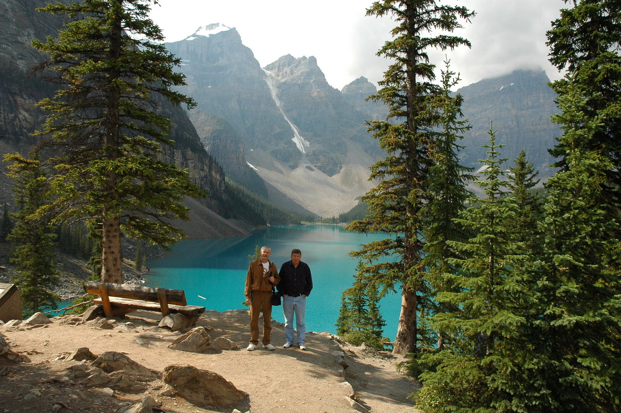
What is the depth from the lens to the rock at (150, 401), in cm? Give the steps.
Opposite edges: (143, 397), (158, 407)
Real size across the view ≈ 24.5 cm
Size in pixels = √((158 − 143)² + (407 − 397)²) = 18 px
Focal length ≈ 350 px
Depth = focal length × real size / size in pixels = 350 × 24.5 / 18 = 476.4 cm
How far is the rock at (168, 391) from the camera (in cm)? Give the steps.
Opposite edges: (158, 390), (176, 392)
Real size across the view ≈ 27.2 cm
Size in pixels = √((176 − 158)² + (392 − 390)²) = 18 px
Depth = focal length × real size / size in pixels = 350 × 27.2 / 18 = 528.9 cm
